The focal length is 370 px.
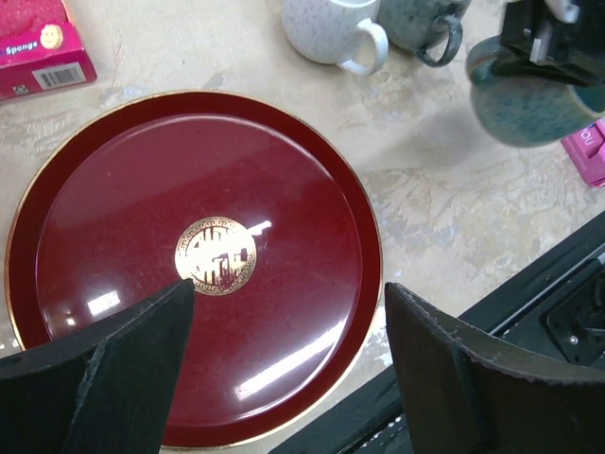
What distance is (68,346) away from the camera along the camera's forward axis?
8.2cm

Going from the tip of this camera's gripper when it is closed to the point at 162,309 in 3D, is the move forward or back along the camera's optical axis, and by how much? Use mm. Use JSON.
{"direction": "back", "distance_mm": 35}

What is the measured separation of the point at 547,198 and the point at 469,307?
0.626ft

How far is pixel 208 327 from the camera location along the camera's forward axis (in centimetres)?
31.2

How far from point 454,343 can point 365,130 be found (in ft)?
1.151

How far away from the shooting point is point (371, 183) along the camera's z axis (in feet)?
1.292

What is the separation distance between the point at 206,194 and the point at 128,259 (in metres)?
0.088

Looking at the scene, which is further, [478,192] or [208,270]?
[478,192]

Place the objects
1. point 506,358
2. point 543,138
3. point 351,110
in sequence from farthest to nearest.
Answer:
point 351,110 → point 543,138 → point 506,358

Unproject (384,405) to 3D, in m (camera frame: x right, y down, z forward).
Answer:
(0.071, 0.165, 0.344)

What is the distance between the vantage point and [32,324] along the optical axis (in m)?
0.269

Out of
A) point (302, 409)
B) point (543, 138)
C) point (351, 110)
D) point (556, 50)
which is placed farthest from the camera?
point (351, 110)

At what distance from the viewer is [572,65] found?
21.2cm

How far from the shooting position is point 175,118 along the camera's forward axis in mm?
347

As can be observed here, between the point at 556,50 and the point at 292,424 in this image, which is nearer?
the point at 556,50

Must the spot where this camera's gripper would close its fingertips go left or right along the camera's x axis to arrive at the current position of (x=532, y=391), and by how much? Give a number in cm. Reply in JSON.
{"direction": "right", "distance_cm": 4.1}

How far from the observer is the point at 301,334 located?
33.2 cm

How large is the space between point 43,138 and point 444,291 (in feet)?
1.336

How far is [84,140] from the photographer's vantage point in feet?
1.000

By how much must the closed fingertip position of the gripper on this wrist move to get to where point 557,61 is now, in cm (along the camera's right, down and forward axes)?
(13.9, -11.3, 4.4)

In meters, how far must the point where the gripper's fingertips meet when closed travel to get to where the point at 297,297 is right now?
0.195

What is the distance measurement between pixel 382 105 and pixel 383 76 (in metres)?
0.040

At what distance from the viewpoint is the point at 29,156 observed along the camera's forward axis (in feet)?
1.013

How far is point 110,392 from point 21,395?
0.093 ft

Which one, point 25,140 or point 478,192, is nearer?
point 25,140

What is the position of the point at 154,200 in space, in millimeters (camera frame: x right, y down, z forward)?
(-137, -27, 326)

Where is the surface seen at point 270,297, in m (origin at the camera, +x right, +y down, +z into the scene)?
(-0.034, 0.061, 0.333)
